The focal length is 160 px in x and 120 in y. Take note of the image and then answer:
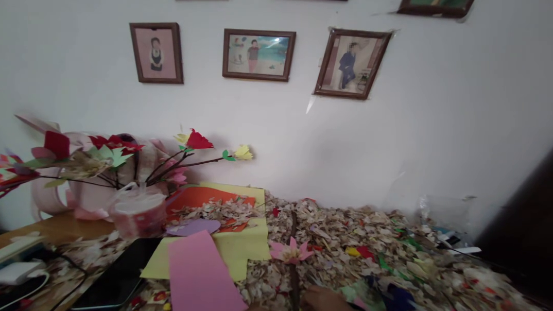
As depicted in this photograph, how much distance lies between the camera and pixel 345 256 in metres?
0.395

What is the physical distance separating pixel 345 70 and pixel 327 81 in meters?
0.056

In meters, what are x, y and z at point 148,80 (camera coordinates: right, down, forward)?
(-0.408, -0.314, 0.536)

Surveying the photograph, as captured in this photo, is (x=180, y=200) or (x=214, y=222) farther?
(x=180, y=200)

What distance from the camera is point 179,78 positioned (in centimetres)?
52.9

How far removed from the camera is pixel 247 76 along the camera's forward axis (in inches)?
20.17

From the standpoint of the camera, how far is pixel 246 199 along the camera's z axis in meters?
0.573

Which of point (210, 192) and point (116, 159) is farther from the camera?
point (210, 192)

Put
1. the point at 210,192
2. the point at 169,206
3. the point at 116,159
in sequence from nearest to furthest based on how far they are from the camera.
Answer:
the point at 116,159 < the point at 169,206 < the point at 210,192

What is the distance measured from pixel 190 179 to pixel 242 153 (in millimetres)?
273

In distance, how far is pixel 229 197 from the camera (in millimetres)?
577

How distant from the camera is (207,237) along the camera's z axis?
0.369 meters

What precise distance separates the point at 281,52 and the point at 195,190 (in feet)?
2.110

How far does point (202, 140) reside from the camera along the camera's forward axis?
1.499 ft

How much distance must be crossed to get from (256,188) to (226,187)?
0.114 meters

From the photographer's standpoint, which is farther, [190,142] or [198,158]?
[198,158]

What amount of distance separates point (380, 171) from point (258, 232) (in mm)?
466

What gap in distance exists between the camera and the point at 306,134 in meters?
0.550

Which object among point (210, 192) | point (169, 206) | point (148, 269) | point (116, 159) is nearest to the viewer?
point (148, 269)

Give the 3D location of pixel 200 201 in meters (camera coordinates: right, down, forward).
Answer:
(-0.267, 0.212, 0.550)

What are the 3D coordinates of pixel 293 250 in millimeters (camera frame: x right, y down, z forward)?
(39, 297, 366)

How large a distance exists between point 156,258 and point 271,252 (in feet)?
0.790

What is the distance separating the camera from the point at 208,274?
29.7cm
